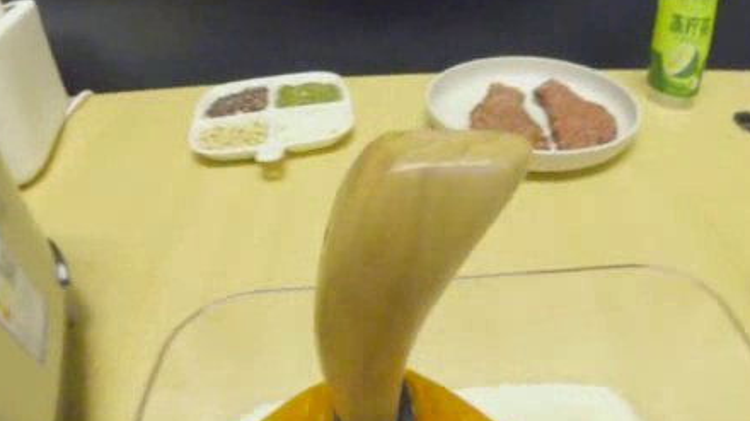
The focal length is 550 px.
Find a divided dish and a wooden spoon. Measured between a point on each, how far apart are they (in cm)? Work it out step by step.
Divided dish: at (273, 116), depth ≈ 54.1 cm
Wooden spoon: at (406, 259), depth ≈ 8.8 cm
Gap across the image ≈ 12.6 cm
Depth gap = 54.1 - 8.8 = 45.3 cm
Straight-line distance = sqrt(gap across the image^2 + depth gap^2) = sqrt(12.6^2 + 45.3^2) = 47.0 cm
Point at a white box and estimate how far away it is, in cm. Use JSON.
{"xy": [9, 79], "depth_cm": 41.7}
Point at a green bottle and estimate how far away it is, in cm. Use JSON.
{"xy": [684, 11], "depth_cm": 46.6}
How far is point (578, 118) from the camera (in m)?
0.498
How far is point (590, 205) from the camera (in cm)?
40.4
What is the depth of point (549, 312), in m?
0.315
